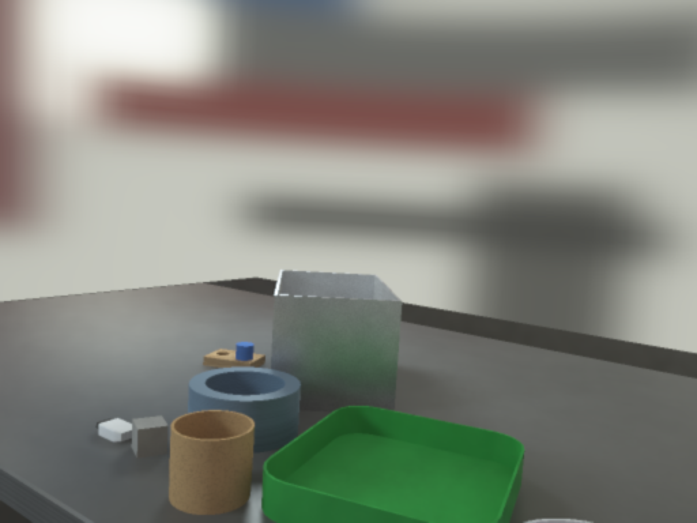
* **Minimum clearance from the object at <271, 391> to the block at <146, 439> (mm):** 26
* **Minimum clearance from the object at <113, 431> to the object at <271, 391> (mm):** 47
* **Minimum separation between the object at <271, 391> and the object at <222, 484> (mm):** 45
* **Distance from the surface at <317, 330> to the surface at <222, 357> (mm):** 210
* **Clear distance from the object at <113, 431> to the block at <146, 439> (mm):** 12
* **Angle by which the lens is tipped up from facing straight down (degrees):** 84
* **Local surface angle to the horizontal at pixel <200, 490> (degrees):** 89
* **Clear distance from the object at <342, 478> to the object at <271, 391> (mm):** 32
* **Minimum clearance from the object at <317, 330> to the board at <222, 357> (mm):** 14
